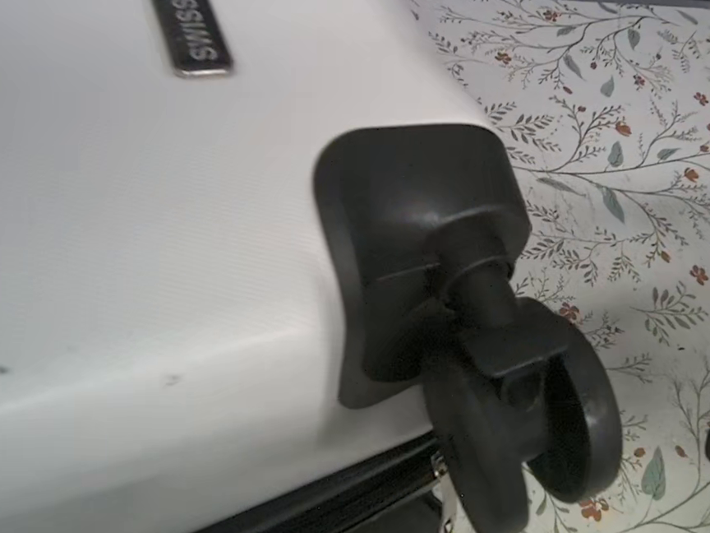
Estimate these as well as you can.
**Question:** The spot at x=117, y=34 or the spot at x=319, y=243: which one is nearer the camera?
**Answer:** the spot at x=319, y=243

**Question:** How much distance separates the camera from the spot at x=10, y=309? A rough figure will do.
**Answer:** I'd say 12 cm.

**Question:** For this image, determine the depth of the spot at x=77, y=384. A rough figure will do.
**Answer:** Roughly 12 cm from the viewpoint.

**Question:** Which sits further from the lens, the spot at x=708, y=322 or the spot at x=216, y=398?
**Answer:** That's the spot at x=708, y=322.

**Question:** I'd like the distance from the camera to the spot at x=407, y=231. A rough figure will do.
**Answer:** Close to 15 cm.

